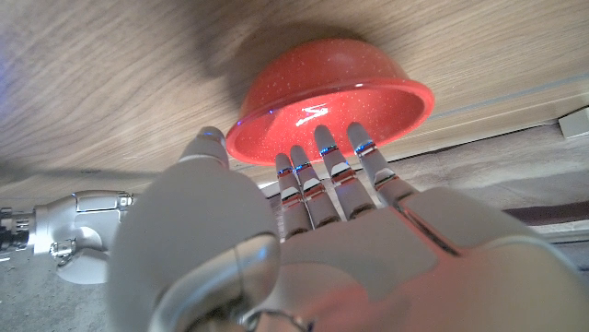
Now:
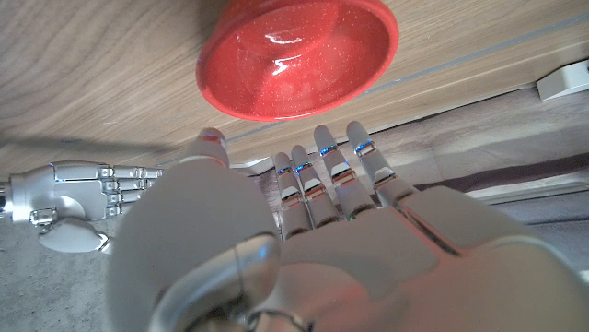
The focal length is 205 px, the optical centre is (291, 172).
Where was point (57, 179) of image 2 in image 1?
[79, 210]
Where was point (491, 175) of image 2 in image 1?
[513, 214]
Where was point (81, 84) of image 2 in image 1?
[108, 129]
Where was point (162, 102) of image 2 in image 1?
[182, 142]
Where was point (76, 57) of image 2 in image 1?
[107, 110]
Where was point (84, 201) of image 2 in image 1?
[102, 231]
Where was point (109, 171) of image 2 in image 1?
[128, 199]
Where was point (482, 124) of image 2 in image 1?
[502, 159]
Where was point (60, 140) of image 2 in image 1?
[81, 171]
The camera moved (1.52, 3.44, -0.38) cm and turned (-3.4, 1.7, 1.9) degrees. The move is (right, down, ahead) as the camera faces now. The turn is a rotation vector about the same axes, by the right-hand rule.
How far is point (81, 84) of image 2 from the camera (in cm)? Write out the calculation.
In image 1: (108, 129)
Lens distortion: small, but non-square pixels can throw off triangulation
Depth by eye ≈ 20.2 cm
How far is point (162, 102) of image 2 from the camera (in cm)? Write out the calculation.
In image 1: (182, 142)
Lens distortion: small, but non-square pixels can throw off triangulation
Depth by eye ≈ 25.7 cm
